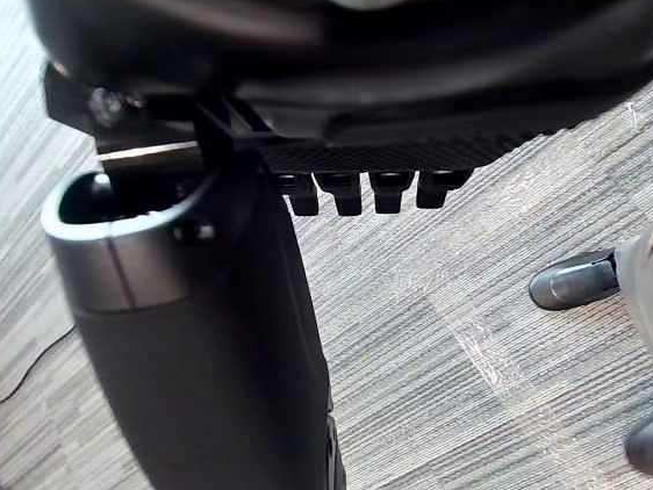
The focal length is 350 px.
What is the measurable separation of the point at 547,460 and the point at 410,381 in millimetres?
219

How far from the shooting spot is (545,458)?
0.480m

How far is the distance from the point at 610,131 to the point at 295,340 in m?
0.592

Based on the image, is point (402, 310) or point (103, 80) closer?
point (103, 80)

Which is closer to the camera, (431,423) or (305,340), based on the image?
(305,340)

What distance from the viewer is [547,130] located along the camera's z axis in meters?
0.058

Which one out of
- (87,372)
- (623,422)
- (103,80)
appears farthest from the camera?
(87,372)

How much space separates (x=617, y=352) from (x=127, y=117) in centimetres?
60.5

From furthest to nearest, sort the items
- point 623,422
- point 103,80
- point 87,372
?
point 87,372
point 623,422
point 103,80

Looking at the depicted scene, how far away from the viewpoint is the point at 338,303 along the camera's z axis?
61.7 cm

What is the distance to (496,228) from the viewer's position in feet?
1.695

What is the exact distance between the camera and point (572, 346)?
1.545ft

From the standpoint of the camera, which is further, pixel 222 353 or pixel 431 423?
pixel 431 423

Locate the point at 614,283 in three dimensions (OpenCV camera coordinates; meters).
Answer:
(0.373, 0.050, 0.428)

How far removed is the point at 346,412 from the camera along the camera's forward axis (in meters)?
0.604

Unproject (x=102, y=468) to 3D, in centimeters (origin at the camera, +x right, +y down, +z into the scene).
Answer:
(-52.6, 52.8, 84.5)

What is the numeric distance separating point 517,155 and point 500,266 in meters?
0.169

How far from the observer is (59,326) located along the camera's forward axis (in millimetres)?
929

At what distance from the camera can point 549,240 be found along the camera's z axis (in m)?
0.486

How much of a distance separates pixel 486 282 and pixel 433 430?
0.251 meters

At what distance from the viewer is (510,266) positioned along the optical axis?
507 mm

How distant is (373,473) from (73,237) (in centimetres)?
67.3

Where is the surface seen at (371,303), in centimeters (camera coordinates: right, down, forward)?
(7.8, 10.0, 59.3)
